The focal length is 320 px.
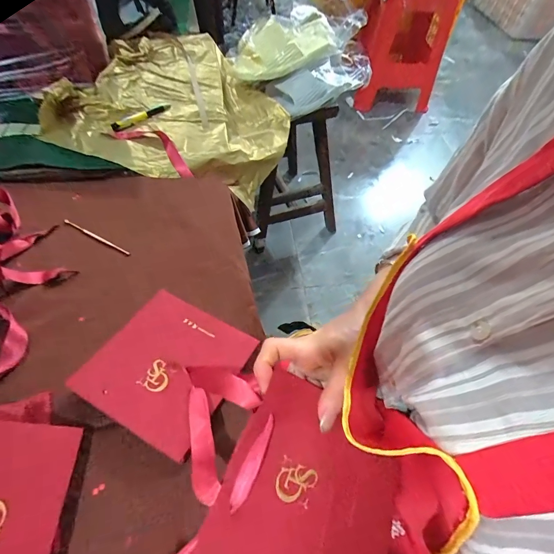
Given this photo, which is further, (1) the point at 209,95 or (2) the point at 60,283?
(1) the point at 209,95

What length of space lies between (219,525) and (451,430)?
0.165 m

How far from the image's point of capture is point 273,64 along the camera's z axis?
0.718 meters

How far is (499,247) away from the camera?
17.4 cm

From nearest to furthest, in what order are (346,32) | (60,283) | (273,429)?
1. (273,429)
2. (60,283)
3. (346,32)

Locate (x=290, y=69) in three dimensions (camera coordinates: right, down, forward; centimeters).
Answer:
(3.1, -47.0, 73.5)

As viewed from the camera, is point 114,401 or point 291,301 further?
point 291,301

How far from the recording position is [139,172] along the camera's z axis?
1.806 ft

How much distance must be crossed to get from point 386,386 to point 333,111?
816mm

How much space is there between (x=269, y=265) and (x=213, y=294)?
65.0cm

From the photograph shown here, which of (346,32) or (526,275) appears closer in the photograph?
(526,275)

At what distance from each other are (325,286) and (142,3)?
0.877 metres

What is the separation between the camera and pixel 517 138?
210mm

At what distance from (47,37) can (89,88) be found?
12.9 cm

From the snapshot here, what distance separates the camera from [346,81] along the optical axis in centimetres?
81.9

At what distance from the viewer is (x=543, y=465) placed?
0.129 m

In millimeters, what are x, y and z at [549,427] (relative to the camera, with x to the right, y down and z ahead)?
(112, 62, 133)

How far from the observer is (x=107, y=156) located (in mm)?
542

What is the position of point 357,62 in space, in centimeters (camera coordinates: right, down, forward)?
(21.1, -56.5, 85.5)

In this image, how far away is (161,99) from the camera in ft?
2.140

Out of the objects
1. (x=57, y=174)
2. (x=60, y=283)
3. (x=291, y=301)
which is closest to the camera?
(x=60, y=283)

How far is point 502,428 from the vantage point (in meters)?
0.146

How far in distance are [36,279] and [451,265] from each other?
0.453m
